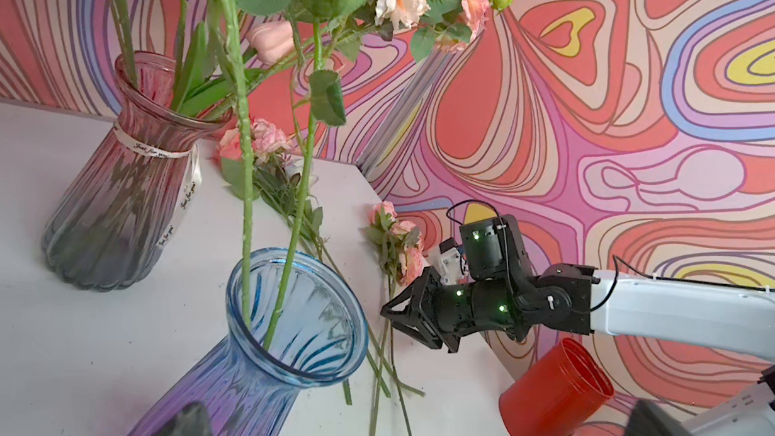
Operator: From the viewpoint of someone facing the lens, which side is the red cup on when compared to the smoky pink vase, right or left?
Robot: Left
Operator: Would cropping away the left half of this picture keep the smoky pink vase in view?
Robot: No
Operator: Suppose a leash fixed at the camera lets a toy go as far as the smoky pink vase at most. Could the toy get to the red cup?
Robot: No
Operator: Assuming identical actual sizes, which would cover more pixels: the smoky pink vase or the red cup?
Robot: The smoky pink vase
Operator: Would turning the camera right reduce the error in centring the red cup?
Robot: Yes
